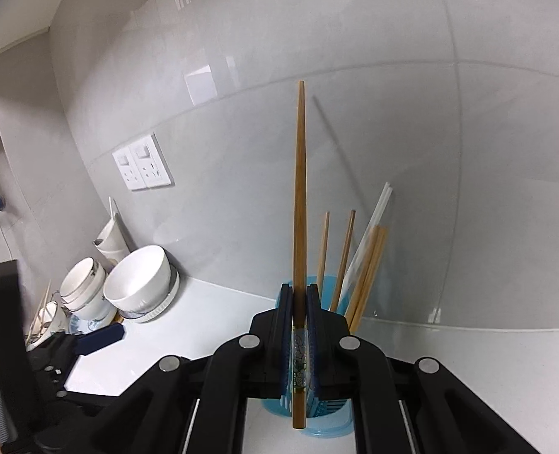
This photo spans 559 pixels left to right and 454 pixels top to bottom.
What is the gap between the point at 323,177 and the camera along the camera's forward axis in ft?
0.84

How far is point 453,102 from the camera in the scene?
0.15 metres

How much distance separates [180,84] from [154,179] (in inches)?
7.25

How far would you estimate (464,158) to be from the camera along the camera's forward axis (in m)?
0.17

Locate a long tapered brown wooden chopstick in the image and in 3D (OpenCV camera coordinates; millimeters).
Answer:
(300, 192), at (12, -20, 144)

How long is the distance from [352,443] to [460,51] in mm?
410

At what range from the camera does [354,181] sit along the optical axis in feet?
0.79

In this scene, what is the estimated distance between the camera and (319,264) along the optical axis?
0.32 meters

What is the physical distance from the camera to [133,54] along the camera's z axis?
26.3 centimetres

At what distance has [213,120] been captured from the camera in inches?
10.85

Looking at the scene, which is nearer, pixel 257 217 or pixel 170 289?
pixel 257 217

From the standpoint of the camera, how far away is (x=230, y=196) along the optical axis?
0.34 m

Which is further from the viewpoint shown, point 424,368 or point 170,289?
point 170,289

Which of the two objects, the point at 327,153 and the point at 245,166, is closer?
the point at 327,153

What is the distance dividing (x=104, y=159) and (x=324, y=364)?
0.60 m

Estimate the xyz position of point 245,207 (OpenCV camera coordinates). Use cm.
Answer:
(-4.6, -2.6, 33.8)

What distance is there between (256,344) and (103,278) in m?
0.62

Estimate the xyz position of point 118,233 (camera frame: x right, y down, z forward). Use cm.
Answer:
(-44.0, 1.6, 59.4)
